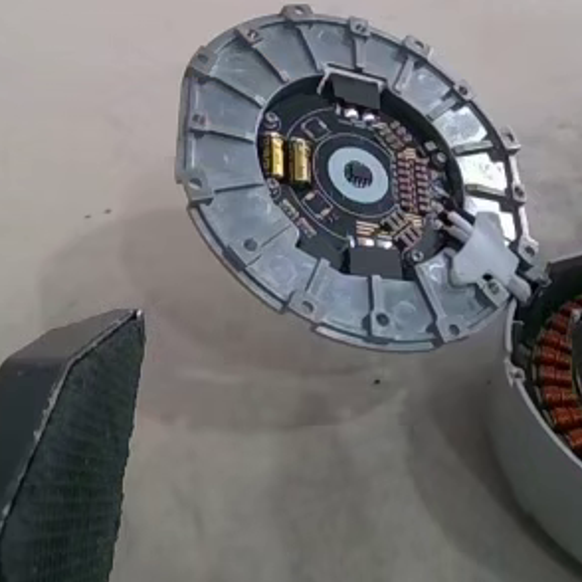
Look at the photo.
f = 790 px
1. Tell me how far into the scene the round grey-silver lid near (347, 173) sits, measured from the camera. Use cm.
18.1 cm, roughly.
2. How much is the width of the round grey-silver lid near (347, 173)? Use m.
Somewhere near 0.087 m.
